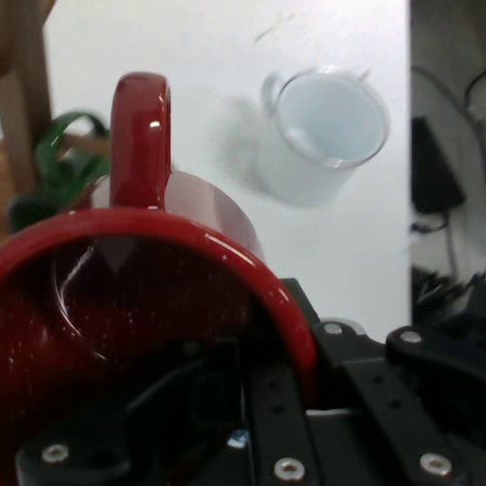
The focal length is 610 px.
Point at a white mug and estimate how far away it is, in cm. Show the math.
Pixel: (327, 127)
Endpoints: (319, 204), (327, 67)
Span in pixels = √((327 − 319)² + (204 − 67)²) = 137 px
True span ≈ 10.4 cm
Distance = focal length × true span / span in pixels = 610 × 10.4 / 137 = 46.3 cm
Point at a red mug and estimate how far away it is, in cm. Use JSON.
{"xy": [48, 318], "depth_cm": 19.9}
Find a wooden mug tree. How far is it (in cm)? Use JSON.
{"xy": [9, 78], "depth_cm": 27.7}
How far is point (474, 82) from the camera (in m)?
1.302
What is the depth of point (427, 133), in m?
1.187
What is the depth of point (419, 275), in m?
0.891
